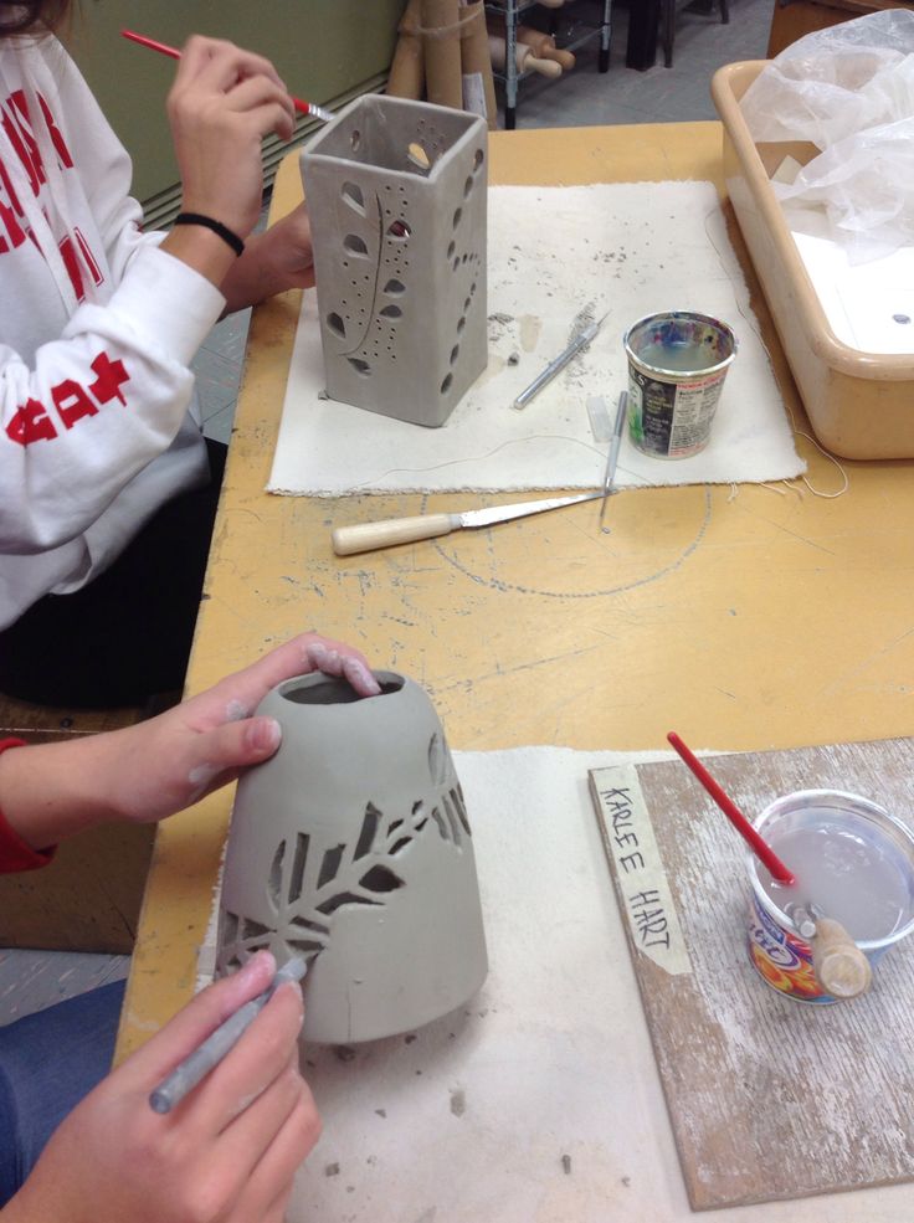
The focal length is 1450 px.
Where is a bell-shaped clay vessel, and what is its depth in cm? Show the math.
Location: (355, 858)
Edge pixels: (333, 679), (381, 1033)
Size in the image = √((381 − 333)² + (1033 − 679)²) = 357 px
Physical size ≈ 18.4 cm
Depth = focal length × physical size / size in the image = 1450 × 18.4 / 357 = 74.7 cm
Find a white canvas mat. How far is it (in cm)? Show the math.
Location: (535, 328)
Edge pixels: (271, 473), (744, 283)
Size in the image = √((744 − 271)² + (473 − 283)²) = 510 px
Physical size ≈ 39.1 cm
Depth = focal length × physical size / size in the image = 1450 × 39.1 / 510 = 111.2 cm
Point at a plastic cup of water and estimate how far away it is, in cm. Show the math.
Location: (676, 380)
Edge pixels: (662, 457), (688, 311)
Size in the image = √((688 − 662)² + (457 − 311)²) = 148 px
Physical size ≈ 10.6 cm
Depth = focal length × physical size / size in the image = 1450 × 10.6 / 148 = 103.9 cm
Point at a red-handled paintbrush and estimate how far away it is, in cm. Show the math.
Location: (178, 55)
Edge pixels: (121, 32), (334, 117)
Size in the image = √((334 − 121)² + (117 − 32)²) = 229 px
Physical size ≈ 17.6 cm
Depth = focal length × physical size / size in the image = 1450 × 17.6 / 229 = 111.4 cm
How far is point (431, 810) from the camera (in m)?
0.76
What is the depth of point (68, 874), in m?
1.20
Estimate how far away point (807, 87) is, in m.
1.17
